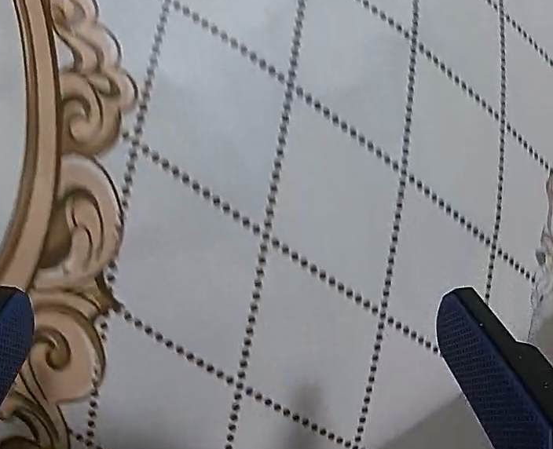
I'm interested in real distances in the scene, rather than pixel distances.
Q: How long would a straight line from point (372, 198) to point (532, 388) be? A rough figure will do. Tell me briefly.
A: Point (372, 198) and point (532, 388) are 14 cm apart.
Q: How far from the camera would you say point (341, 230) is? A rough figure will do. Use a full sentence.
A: In this image, the depth of point (341, 230) is roughly 21 cm.
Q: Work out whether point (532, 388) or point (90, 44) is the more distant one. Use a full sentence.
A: Measured from the camera, the farther of point (532, 388) and point (90, 44) is point (90, 44).
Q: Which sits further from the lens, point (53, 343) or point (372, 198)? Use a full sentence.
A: Comparing how far point (372, 198) and point (53, 343) are from the camera, the farther is point (372, 198).
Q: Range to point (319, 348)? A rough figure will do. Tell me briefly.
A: The range from the camera to point (319, 348) is 20 cm.
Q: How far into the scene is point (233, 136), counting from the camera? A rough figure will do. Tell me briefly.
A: Point (233, 136) lies at roughly 19 cm from the camera.
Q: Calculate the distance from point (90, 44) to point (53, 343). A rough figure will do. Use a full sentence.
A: Measured in 3D, the distance from point (90, 44) to point (53, 343) is 12 cm.
